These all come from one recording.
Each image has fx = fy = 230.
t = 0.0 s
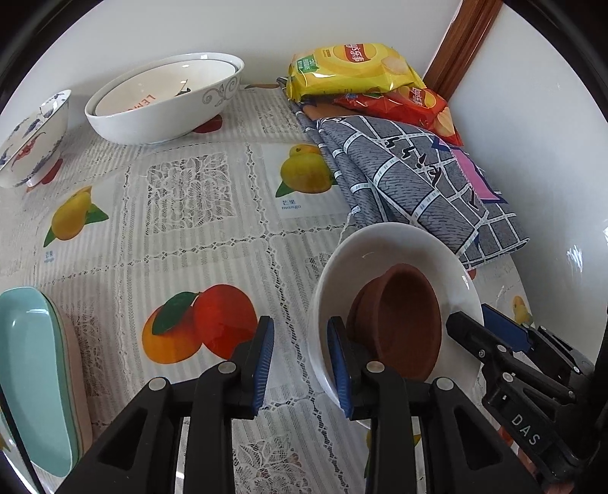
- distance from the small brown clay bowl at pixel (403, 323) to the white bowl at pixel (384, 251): 1.8 inches
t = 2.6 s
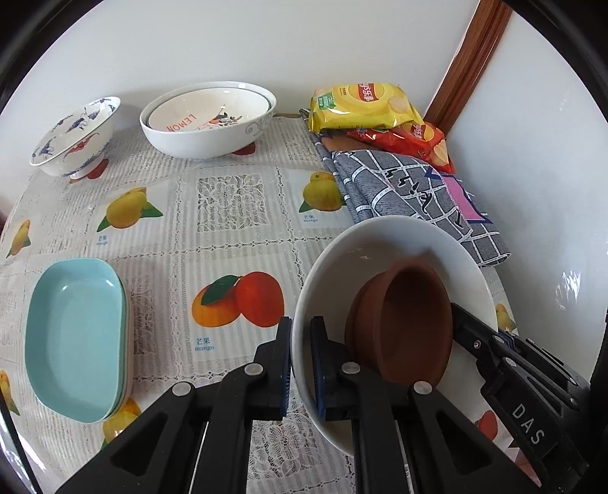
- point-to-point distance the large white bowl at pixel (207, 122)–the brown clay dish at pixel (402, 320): 15.0 inches
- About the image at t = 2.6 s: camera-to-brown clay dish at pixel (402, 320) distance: 4.7 inches
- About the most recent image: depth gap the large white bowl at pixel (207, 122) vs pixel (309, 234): 2.1 inches
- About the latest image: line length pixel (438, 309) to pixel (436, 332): 0.5 inches
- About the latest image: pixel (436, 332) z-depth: 4.5 inches
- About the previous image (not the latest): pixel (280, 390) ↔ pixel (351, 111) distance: 13.8 inches
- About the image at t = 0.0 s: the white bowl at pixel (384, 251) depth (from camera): 5.4 inches
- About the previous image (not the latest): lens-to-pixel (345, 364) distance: 3.1 inches
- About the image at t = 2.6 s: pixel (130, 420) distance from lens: 5.0 inches
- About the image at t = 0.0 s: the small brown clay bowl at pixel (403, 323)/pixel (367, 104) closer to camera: the small brown clay bowl at pixel (403, 323)
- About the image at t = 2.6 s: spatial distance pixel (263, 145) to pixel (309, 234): 6.8 inches
